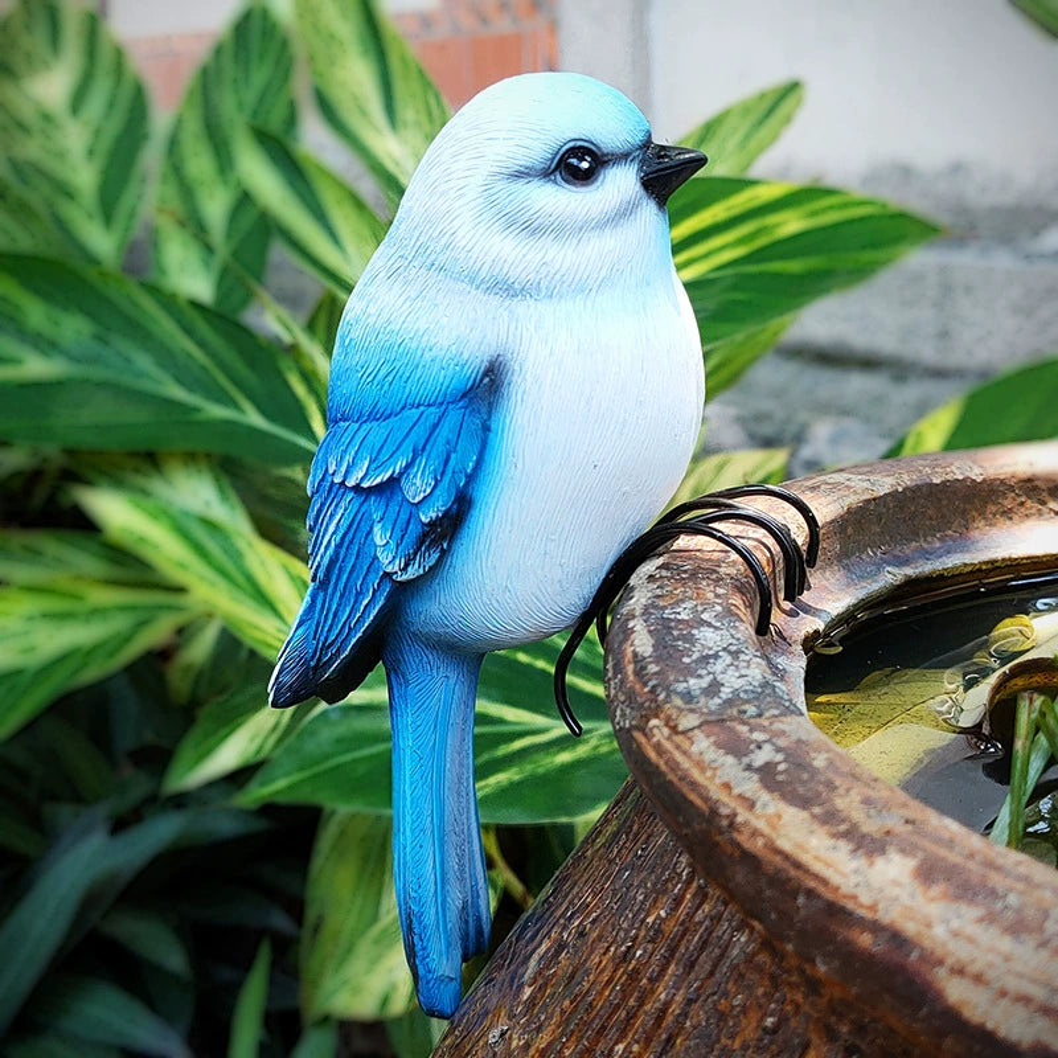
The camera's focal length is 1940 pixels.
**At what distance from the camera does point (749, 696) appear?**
Around 29.2 centimetres.

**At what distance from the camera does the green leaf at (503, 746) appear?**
Around 46.3 centimetres.

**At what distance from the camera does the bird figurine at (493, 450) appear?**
Around 34.2 centimetres.

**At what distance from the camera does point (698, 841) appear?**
Around 27.6 centimetres.

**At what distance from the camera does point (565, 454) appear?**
Around 33.9 centimetres.

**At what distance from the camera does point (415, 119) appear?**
Around 52.5 centimetres.

